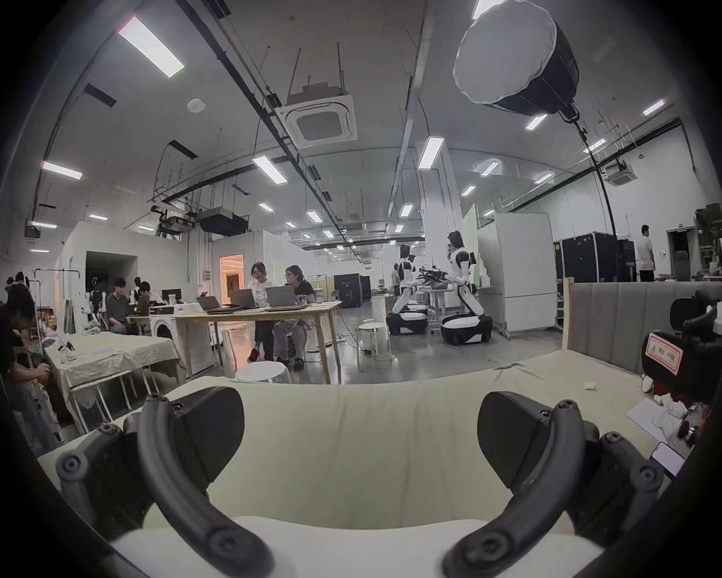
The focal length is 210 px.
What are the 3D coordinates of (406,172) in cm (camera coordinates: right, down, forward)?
(149.6, -392.8, 642.7)

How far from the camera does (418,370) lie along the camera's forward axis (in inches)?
80.75

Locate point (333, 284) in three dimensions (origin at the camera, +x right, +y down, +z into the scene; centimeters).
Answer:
(-102.6, -19.5, 766.8)

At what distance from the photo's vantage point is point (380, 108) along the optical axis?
3.875 m

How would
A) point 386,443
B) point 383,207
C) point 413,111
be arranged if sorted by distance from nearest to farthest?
1. point 386,443
2. point 413,111
3. point 383,207

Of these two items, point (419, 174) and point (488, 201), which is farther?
point (488, 201)

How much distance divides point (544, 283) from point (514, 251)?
0.683 m

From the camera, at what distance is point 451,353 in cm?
237.9

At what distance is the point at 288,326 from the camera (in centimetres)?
244.1

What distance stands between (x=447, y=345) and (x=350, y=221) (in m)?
7.868

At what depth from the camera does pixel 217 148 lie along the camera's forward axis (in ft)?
13.693

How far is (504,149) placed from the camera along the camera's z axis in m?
4.960

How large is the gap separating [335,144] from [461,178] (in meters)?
4.359

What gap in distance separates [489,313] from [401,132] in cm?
506.6

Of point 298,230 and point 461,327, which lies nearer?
point 461,327

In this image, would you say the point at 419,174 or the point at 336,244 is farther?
the point at 336,244

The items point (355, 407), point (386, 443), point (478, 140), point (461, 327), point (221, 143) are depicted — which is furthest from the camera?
point (478, 140)

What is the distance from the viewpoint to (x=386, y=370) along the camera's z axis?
7.020 ft

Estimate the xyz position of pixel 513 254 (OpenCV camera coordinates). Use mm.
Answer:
(2123, -498, 2501)

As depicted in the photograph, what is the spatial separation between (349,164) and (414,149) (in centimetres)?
215.1

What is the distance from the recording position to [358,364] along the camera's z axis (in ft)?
7.831

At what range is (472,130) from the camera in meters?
4.374

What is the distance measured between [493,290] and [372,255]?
581.0 cm
